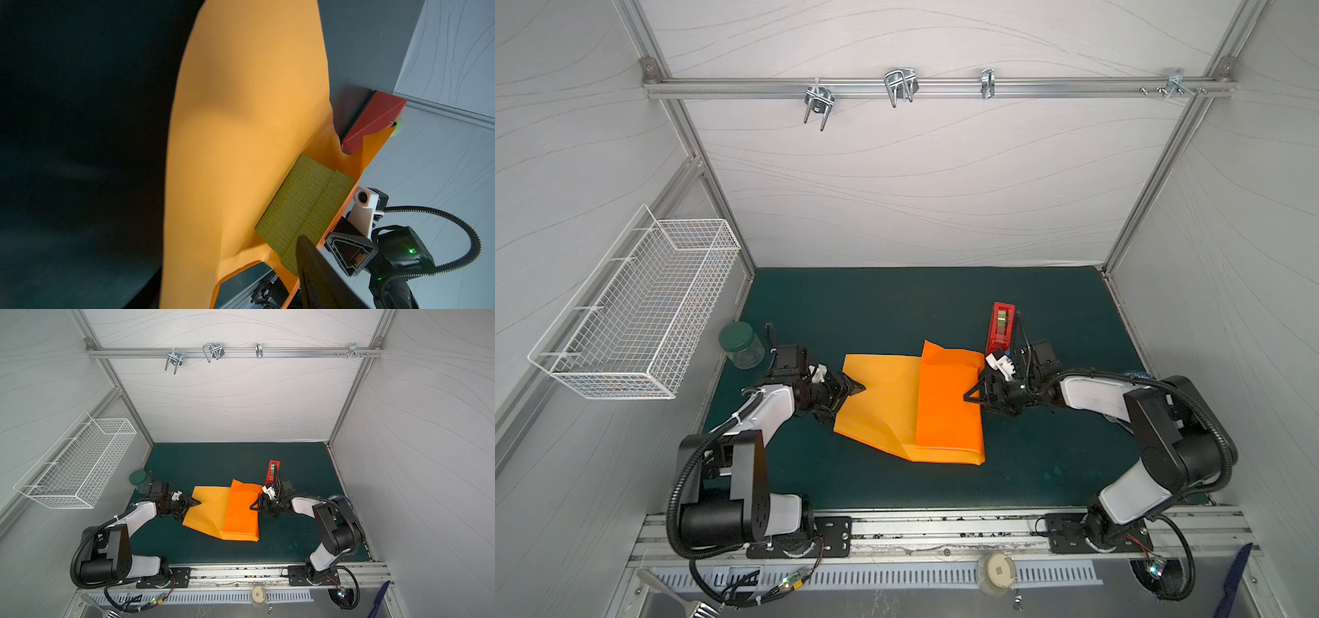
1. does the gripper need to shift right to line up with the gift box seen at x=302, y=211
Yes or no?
Yes.
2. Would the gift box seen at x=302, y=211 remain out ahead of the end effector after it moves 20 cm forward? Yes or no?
No.
